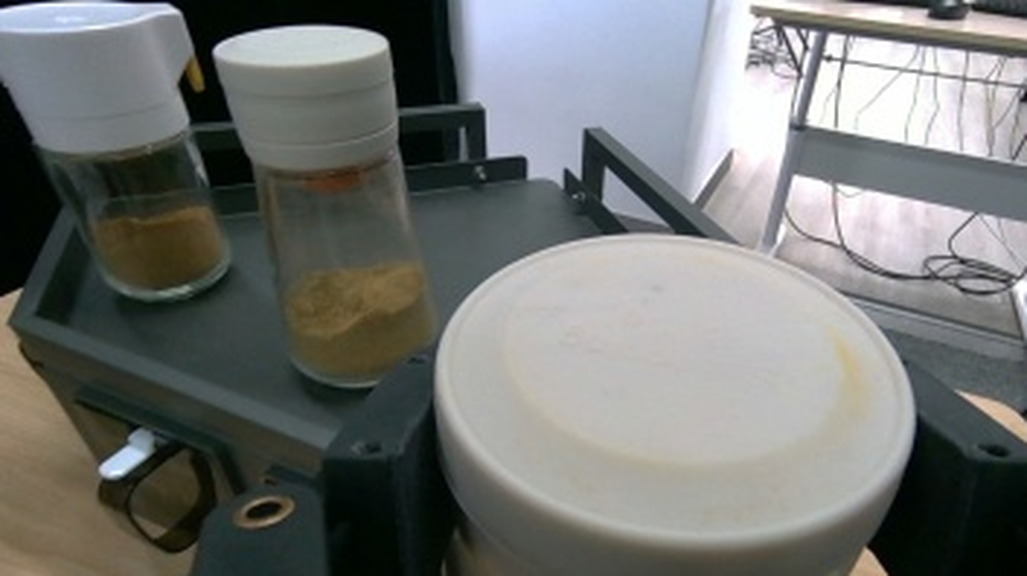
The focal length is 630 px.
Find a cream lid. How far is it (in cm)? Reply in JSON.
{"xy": [673, 388], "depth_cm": 7.5}
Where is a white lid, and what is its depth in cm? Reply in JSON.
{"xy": [309, 88], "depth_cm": 19.6}
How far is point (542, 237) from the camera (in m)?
0.38
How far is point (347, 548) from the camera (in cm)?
7.1
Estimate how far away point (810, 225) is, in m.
2.15
